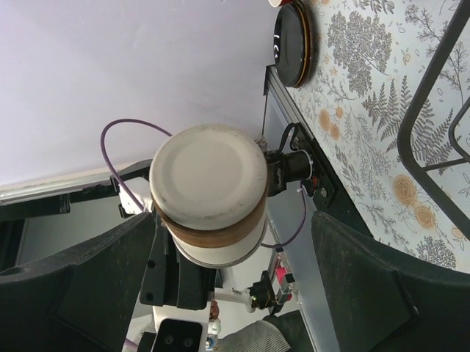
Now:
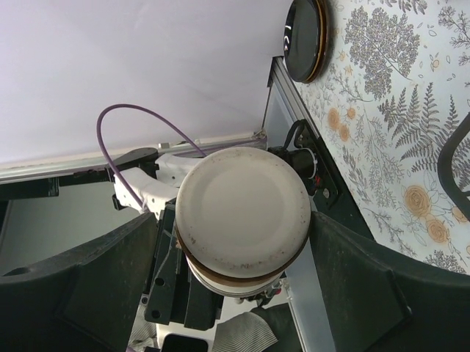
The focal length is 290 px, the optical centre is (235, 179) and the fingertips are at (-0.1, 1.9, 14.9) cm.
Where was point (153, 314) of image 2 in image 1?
[147, 297]
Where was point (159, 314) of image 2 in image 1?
[153, 296]
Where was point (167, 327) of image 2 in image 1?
[162, 310]
